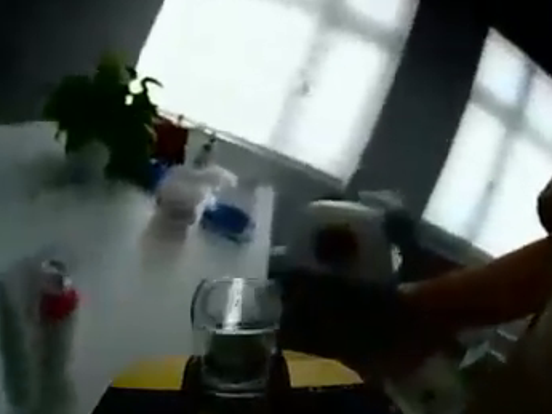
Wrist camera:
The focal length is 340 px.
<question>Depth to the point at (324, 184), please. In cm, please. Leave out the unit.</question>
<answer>237.4</answer>
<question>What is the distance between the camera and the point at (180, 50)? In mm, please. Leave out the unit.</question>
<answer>2203</answer>
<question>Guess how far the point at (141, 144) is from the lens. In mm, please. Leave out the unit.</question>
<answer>956</answer>
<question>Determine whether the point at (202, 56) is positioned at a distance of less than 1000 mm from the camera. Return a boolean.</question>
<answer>False</answer>
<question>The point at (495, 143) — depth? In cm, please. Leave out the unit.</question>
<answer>223.8</answer>
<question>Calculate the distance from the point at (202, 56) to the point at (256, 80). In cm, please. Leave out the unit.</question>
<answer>43.3</answer>
